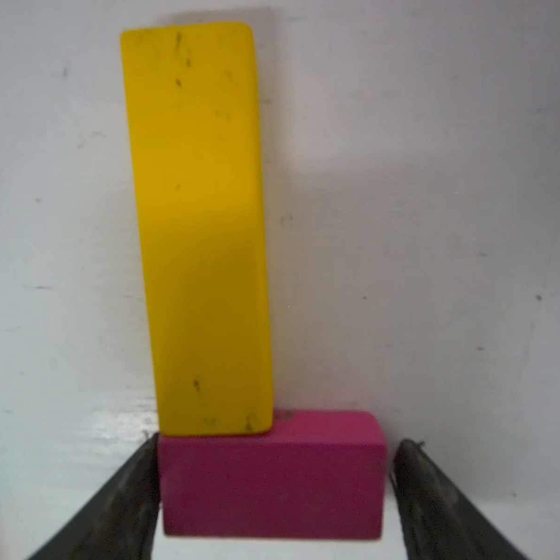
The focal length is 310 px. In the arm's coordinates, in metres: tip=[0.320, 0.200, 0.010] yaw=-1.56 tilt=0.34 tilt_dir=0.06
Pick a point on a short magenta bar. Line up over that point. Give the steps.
Short magenta bar: at (273, 477)
Where the gripper would land: (286, 461)
Offset right in the image ≈ -0.004 m
Offset up in the image ≈ 0.002 m
Image right, in the arm's axes = (cos(yaw), sin(yaw)) = (cos(-1.56), sin(-1.56)) = (0.011, -1.000)
Image up, in the arm's axes = (-sin(yaw), cos(yaw)) = (1.000, 0.011)
Move = offset right · image right + offset up · image up = -0.004 · (0.011, -1.000) + 0.002 · (1.000, 0.011) = (0.002, 0.004) m
New position = tip + move = (0.320, 0.200) + (0.002, 0.004) = (0.322, 0.204) m
Length of the move = √(0.002² + 0.004²) = 0.004 m
Already lined up (within 0.02 m)? 0.004 < 0.02, so yes
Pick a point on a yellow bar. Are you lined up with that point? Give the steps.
Yellow bar: at (201, 228)
Where the gripper would land: (286, 461)
Offset right in the image ≈ -0.022 m
Offset up in the image ≈ 0.064 m
Image right, in the arm's axes = (cos(yaw), sin(yaw)) = (cos(-1.56), sin(-1.56)) = (0.011, -1.000)
Image up, in the arm's axes = (-sin(yaw), cos(yaw)) = (1.000, 0.011)
Move = offset right · image right + offset up · image up = -0.022 · (0.011, -1.000) + 0.064 · (1.000, 0.011) = (0.064, 0.023) m
New position = tip + move = (0.320, 0.200) + (0.064, 0.023) = (0.384, 0.223) m
Length of the move = √(0.064² + 0.023²) = 0.068 m
Lined up (within 0.02 m)? 0.068 ≥ 0.02, so no
